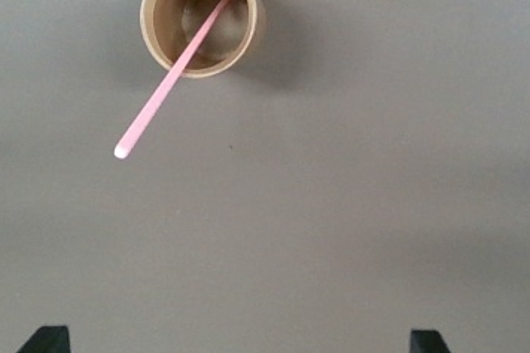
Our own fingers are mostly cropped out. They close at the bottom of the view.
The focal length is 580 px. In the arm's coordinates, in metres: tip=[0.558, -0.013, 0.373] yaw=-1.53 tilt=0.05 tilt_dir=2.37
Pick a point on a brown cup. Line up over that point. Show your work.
Brown cup: pixel (168, 26)
Going straight down, the gripper lands at: (282, 136)
Error right in the image ≈ -0.085 m
Error up in the image ≈ 0.101 m
Image right, in the arm's axes = (cos(yaw), sin(yaw)) = (cos(-1.53), sin(-1.53)) = (0.041, -0.999)
Image up, in the arm's axes = (-sin(yaw), cos(yaw)) = (0.999, 0.041)
Move = error right · image right + error up · image up = -0.085 · (0.041, -0.999) + 0.101 · (0.999, 0.041) = (0.097, 0.089) m
New position = tip + move = (0.558, -0.013) + (0.097, 0.089) = (0.655, 0.076) m
Length of the move = √(0.097² + 0.089²) = 0.132 m
Lined up to begin with (within 0.02 m)? 0.132 ≥ 0.02, so no
